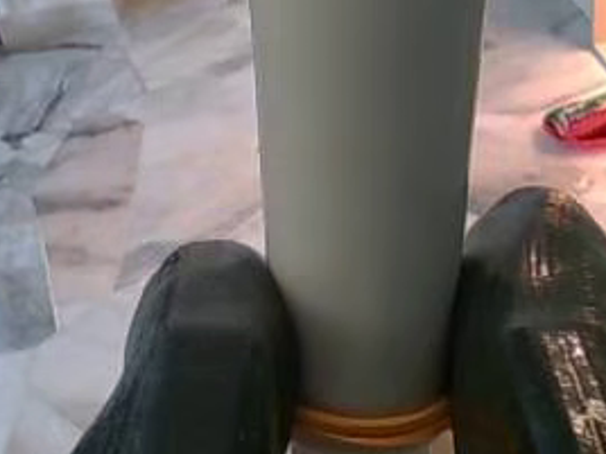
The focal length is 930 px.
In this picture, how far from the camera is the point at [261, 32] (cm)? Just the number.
8.2
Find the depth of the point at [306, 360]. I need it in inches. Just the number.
3.7
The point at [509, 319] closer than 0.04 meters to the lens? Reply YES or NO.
NO
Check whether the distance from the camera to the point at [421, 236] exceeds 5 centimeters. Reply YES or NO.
YES
